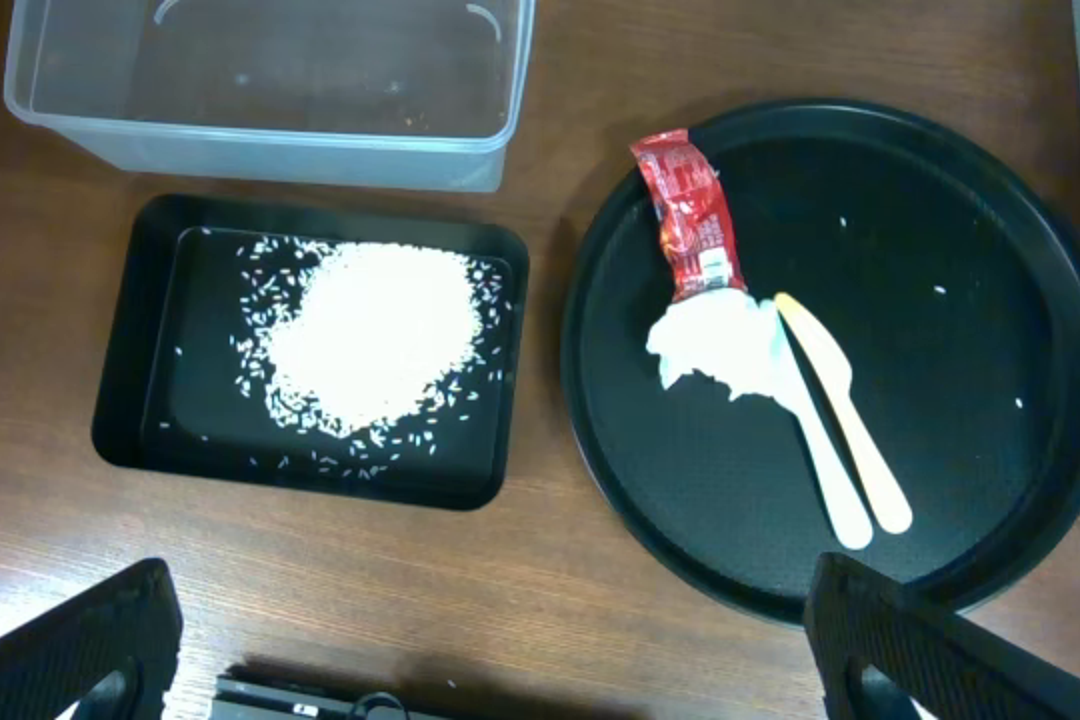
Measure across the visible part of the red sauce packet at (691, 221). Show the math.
Physical size ≈ 11.5 cm
Opposite edges: (666, 132), (711, 289)
Size in the image = √((711 - 666)² + (289 - 132)²) = 163 px
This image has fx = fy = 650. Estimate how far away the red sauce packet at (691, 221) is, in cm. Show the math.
Distance = focal length · physical size / size in the image = 650 · 11.5 / 163 = 45.9 cm
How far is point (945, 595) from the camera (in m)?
0.413
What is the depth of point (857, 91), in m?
0.482
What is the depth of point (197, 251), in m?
0.471
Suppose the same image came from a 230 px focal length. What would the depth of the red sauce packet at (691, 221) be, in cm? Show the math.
Distance = focal length · physical size / size in the image = 230 · 11.5 / 163 = 16.2 cm
